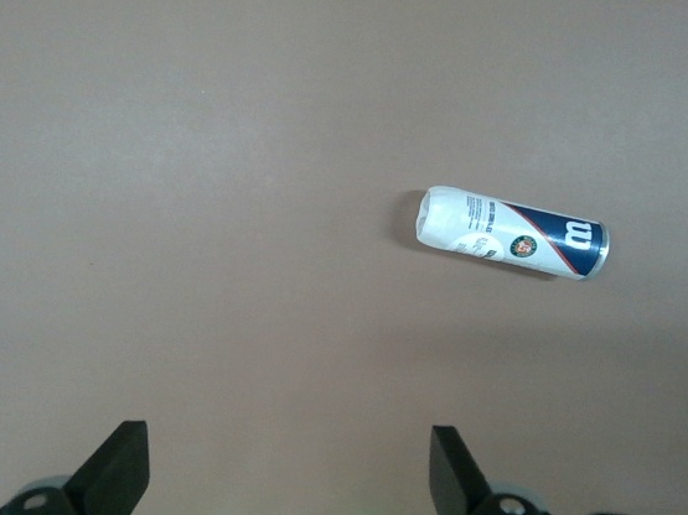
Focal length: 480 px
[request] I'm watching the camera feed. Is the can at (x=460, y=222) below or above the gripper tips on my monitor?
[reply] The can at (x=460, y=222) appears above the gripper tips in the frame.
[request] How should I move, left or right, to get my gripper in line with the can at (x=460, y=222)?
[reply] Right, as far as I can tell.
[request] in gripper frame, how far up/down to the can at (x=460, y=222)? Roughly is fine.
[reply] It's 8 centimeters up.
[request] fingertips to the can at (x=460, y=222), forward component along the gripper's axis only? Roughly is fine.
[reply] 40 centimeters.
